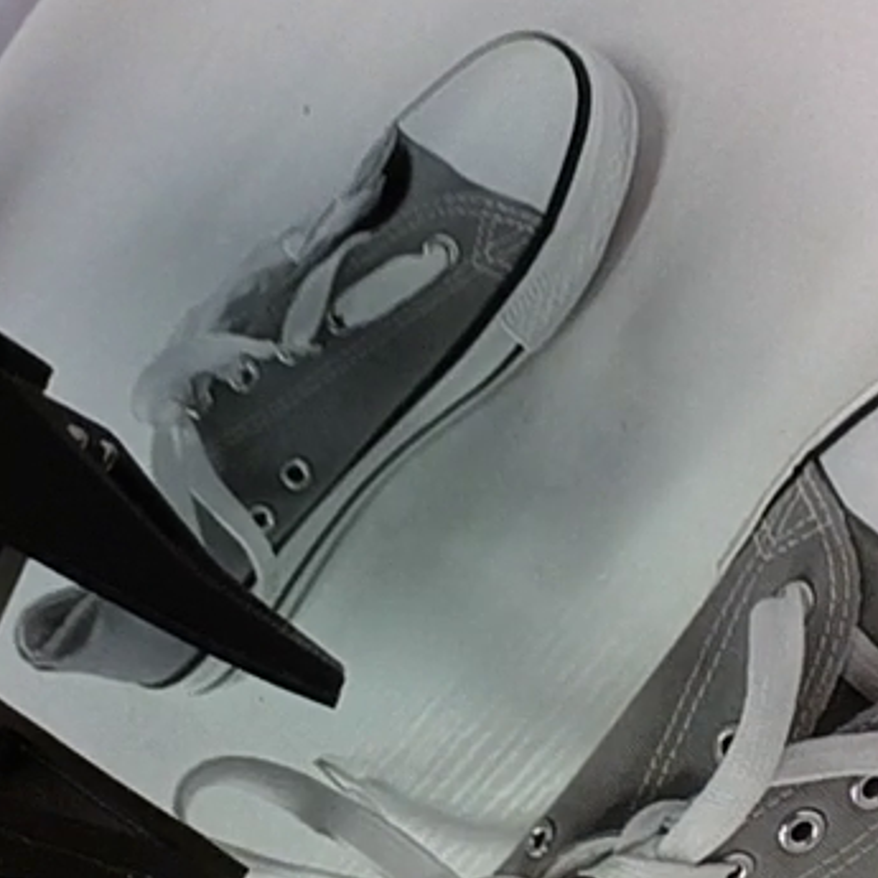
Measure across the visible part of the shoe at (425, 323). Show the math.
Real size ≈ 7.1 cm
Opposite edges: (316, 220), (494, 388)
Size in pixels = sqrt((494 - 316)^2 + (388 - 220)^2) = 245 px
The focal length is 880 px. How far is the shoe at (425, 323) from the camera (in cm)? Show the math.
Distance = focal length * real size / size in pixels = 880 * 7.1 / 245 = 25.5 cm
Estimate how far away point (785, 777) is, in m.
0.149
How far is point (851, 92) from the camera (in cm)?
22.1
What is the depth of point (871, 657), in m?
0.158
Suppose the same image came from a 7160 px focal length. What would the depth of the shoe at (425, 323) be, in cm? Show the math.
Distance = focal length * real size / size in pixels = 7160 * 7.1 / 245 = 207.5 cm
